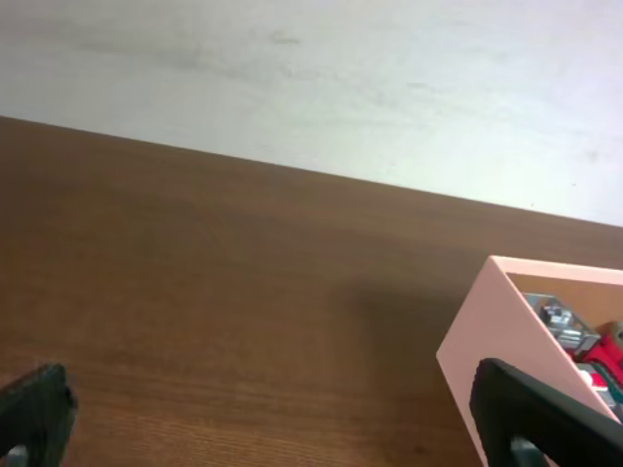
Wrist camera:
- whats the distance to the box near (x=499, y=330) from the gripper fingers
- 0.23 m.
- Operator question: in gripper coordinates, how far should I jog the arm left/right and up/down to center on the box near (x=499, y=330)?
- Right: 0.14 m, then down: 0.10 m.
